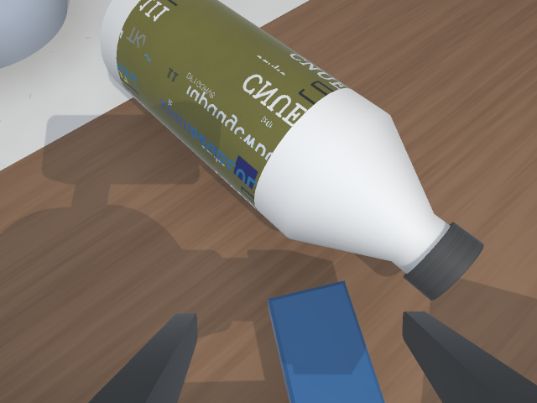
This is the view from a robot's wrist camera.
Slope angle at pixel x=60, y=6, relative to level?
Approx. 65 deg

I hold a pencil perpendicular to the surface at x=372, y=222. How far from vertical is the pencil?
Approx. 50 deg

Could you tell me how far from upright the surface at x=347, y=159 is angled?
Approx. 57 deg

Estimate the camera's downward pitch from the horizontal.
Approx. 63 deg

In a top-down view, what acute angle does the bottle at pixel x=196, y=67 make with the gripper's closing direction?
Approx. 46 deg

